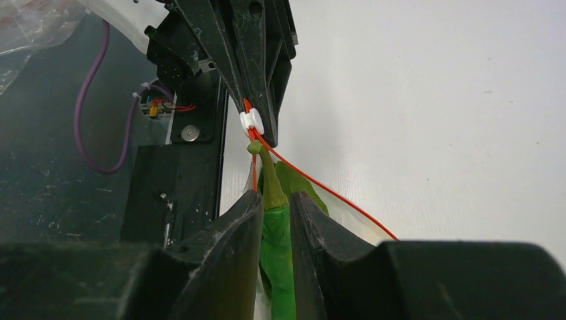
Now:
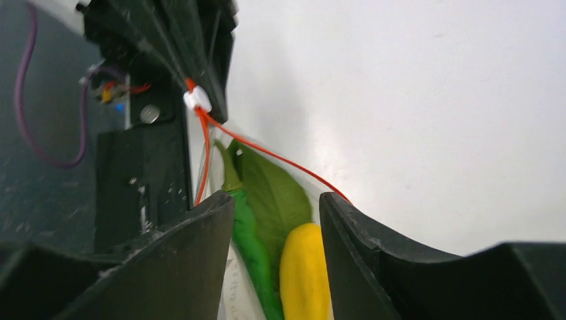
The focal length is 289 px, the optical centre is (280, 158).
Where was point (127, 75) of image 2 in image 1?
[174, 95]
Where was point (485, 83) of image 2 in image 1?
[538, 144]
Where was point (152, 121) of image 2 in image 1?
[191, 140]
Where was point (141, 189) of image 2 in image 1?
[170, 205]
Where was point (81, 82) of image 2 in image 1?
[133, 95]
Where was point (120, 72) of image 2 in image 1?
[168, 92]
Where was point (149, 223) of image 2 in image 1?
[172, 240]
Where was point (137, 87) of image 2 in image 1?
[182, 107]
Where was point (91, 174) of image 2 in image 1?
[125, 183]
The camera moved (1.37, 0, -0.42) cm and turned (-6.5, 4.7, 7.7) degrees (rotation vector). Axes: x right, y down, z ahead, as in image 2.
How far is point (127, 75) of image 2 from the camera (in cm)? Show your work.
Match in image 1: (174, 95)
Lens distortion: small
With the camera's turn undone = (174, 95) rotated by (6.5, -4.7, -7.7) degrees = (132, 74)
Shift in x = 132 - 127 = 5 px, too small to triangulate
Depth ~ 46.5 cm
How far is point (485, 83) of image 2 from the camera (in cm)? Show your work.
Match in image 1: (538, 144)
Lens distortion: small
With the camera's turn undone = (538, 144) rotated by (6.5, -4.7, -7.7) degrees = (496, 81)
Shift in x = 496 - 485 = 11 px
Pixels from centre = 496 - 280 = 216 px
Depth = (focal length * move right - pixels from centre * move ahead) / shift = (289 * 1.37 - 216 * (-0.42)) / 11 = (395.93 - (-90.72)) / 11 = 486.65 / 11 = 44.2 cm
